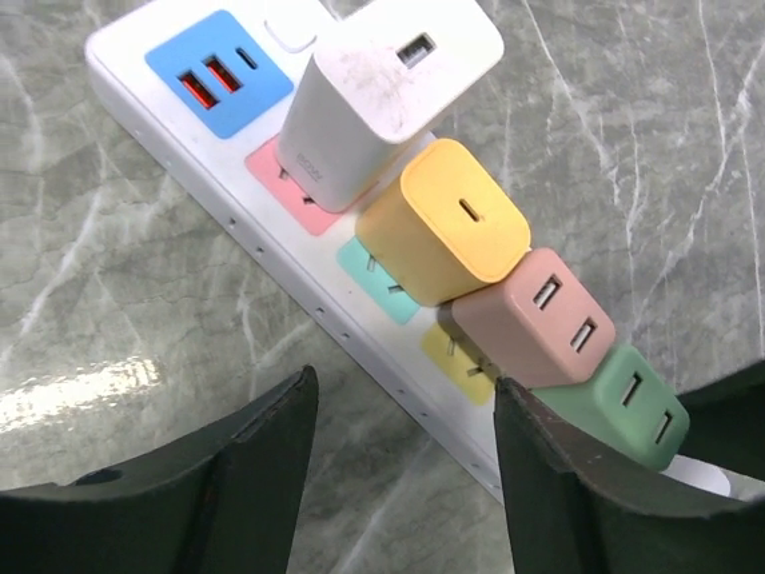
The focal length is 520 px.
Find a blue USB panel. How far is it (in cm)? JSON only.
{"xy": [216, 74], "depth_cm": 16.9}
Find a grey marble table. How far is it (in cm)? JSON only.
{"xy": [694, 120], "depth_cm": 31.6}
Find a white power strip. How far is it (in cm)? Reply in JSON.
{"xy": [175, 127], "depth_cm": 16.1}
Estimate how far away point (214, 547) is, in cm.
7.9
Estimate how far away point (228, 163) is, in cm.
16.7
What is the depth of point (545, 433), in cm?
10.0
